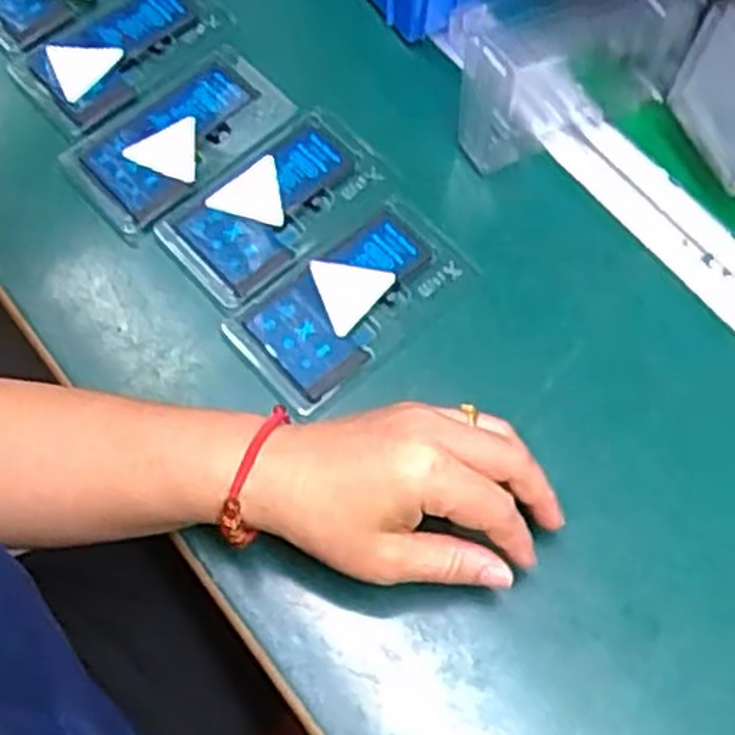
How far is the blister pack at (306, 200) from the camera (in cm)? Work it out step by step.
Endpoints: (191, 275), (354, 140)
Real span ≈ 11.9 cm
Span in the image = √((354 - 191)² + (275 - 140)²) = 212 px
Focal length ≈ 950 px
Distance = focal length × real span / span in the image = 950 × 11.9 / 212 = 53.3 cm
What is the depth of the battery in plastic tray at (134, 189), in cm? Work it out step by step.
Endpoints: (92, 202), (266, 79)
Real span ≈ 12.5 cm
Span in the image = √((266 - 92)² + (202 - 79)²) = 213 px
Distance = focal length × real span / span in the image = 950 × 12.5 / 213 = 55.8 cm
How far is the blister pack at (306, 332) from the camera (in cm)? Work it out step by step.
Endpoints: (266, 381), (437, 234)
Real span ≈ 12.3 cm
Span in the image = √((437 - 266)² + (381 - 234)²) = 225 px
Distance = focal length × real span / span in the image = 950 × 12.3 / 225 = 51.9 cm
